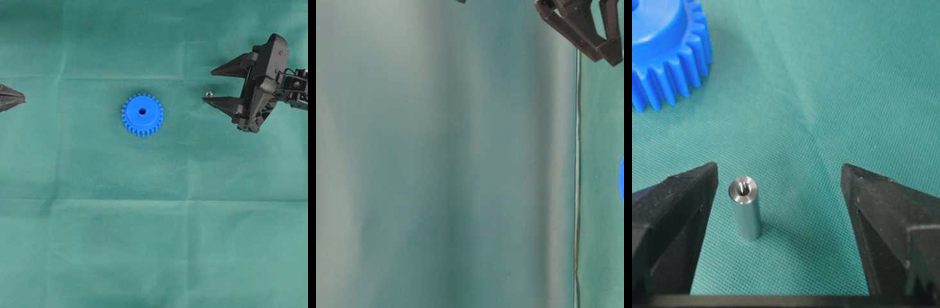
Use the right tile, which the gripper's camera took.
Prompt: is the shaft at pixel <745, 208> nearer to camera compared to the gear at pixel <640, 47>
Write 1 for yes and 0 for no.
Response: 1

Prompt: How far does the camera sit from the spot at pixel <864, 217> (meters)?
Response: 0.14 meters.

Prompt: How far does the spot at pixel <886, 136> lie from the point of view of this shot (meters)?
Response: 0.24 meters.

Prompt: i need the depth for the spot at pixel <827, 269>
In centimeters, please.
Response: 20 centimeters.

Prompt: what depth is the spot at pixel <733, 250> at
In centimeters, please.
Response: 20 centimeters.

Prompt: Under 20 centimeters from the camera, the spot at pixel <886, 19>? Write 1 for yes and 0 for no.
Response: 0

